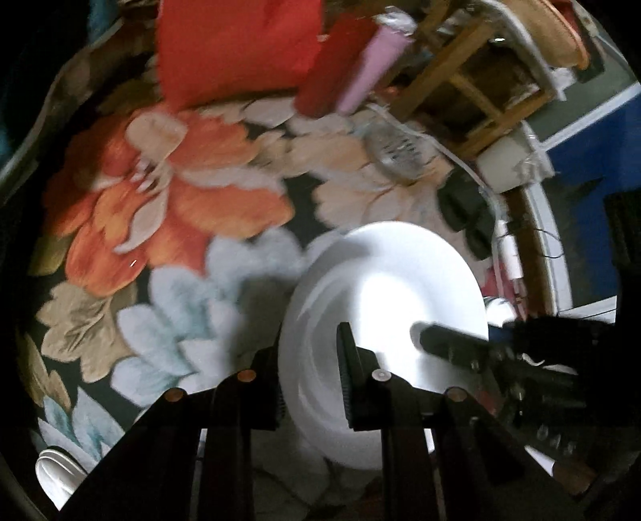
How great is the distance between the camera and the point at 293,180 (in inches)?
13.50

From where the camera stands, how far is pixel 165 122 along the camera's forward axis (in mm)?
278

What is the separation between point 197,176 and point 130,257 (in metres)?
0.137

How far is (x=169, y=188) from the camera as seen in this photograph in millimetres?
264

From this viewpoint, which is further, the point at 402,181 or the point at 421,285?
the point at 402,181

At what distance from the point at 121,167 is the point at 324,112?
36.3cm

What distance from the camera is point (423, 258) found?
0.124 m

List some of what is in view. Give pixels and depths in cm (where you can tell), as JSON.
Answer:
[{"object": "pink roll", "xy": [372, 72], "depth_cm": 33.5}, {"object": "white plate", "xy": [384, 304], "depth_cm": 14.7}, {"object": "floral rug", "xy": [180, 209], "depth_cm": 26.5}, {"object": "wooden stool", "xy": [473, 88], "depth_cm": 38.1}, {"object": "red cushion", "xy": [236, 52]}]

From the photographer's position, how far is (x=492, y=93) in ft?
1.580

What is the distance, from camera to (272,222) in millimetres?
313

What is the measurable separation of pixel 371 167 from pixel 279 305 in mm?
303

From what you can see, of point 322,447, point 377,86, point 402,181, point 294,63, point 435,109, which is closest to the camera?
point 322,447

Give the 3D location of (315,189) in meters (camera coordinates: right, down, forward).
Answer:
(-0.006, -0.115, 0.355)

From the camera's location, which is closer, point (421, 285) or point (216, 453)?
point (216, 453)

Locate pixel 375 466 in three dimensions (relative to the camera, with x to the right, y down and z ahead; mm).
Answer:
(26, 90, 83)

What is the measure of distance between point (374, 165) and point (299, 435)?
17.50 inches

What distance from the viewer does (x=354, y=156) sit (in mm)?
413

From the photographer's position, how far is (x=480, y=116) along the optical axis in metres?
0.620
